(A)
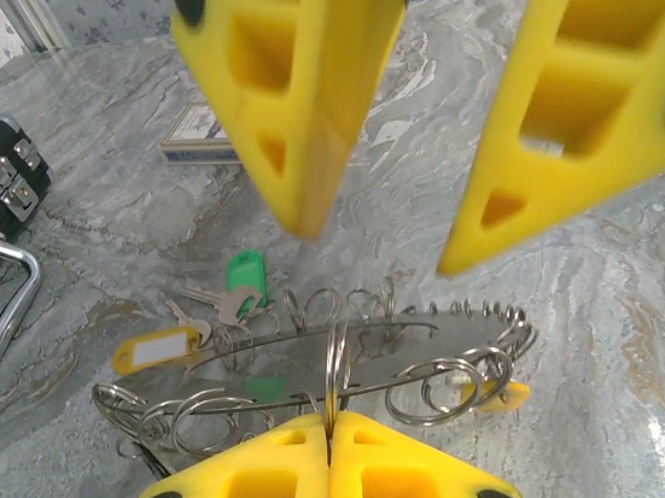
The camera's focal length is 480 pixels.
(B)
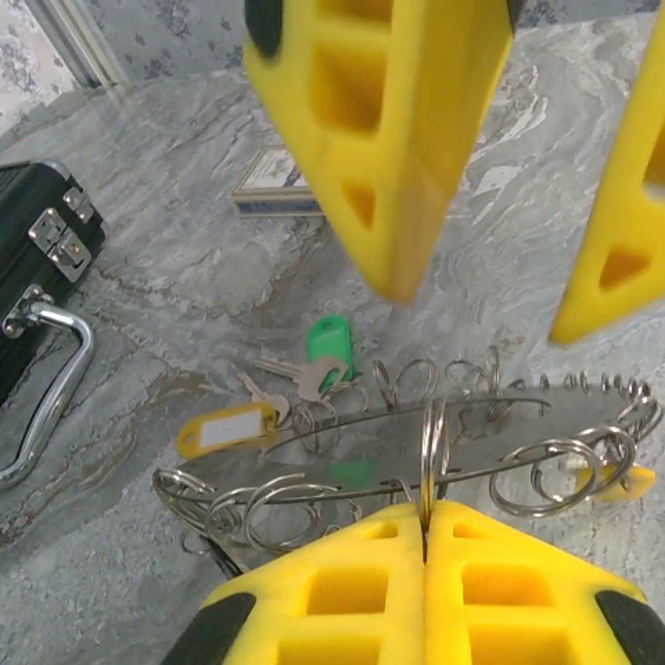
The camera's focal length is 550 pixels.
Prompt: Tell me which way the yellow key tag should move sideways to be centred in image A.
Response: right

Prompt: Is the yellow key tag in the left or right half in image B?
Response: left

